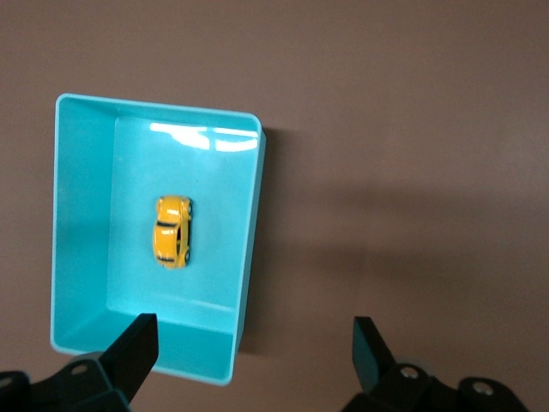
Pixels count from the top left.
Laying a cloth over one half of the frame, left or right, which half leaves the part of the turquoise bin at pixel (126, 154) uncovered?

Right.

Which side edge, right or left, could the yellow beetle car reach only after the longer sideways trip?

Right.

